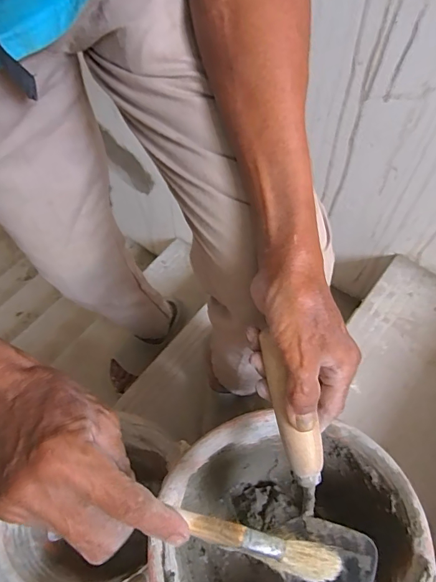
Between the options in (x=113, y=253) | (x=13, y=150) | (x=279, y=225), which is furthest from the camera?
(x=113, y=253)

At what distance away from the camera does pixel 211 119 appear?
33.2 centimetres

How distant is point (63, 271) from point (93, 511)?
17.61 inches

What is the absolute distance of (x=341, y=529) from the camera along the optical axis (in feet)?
0.961

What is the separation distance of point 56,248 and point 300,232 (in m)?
0.389

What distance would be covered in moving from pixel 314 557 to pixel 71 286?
516mm

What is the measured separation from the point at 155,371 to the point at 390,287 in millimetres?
454

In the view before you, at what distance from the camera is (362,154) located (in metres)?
0.642

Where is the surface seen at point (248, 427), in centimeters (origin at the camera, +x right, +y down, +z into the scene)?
(3.1, 14.0, 40.6)

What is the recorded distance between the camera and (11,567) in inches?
19.15

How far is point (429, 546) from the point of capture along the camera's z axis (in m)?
0.348

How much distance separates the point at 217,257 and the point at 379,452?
0.248 meters

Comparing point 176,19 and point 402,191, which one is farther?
point 402,191

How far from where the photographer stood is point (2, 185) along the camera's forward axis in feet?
1.601

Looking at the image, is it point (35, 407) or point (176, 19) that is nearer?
point (35, 407)

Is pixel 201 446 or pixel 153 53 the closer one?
pixel 153 53

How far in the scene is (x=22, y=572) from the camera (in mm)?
487

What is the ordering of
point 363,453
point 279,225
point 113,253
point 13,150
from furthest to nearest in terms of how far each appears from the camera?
point 113,253 > point 13,150 > point 363,453 > point 279,225

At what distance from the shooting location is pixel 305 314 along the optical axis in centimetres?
28.3

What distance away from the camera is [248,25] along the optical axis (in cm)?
28.7

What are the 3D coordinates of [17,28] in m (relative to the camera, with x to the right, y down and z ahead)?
(-0.158, -0.204, 0.356)

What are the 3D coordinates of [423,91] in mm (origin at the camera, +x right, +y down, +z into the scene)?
(245, -233, 518)

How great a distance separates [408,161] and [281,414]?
441 mm
